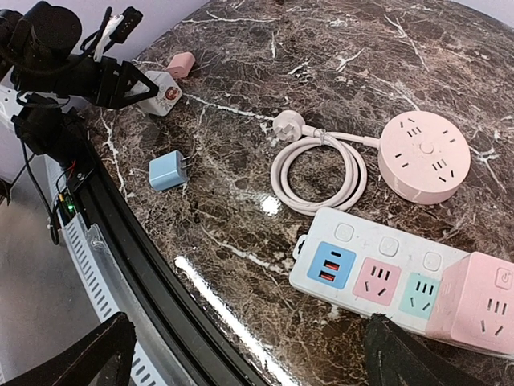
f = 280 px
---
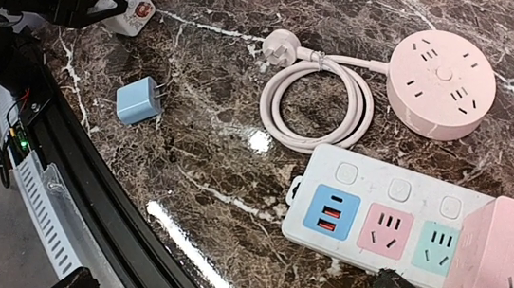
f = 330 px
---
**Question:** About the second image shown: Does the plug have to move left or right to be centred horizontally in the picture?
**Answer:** right

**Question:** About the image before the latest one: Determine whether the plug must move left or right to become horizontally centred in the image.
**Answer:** right

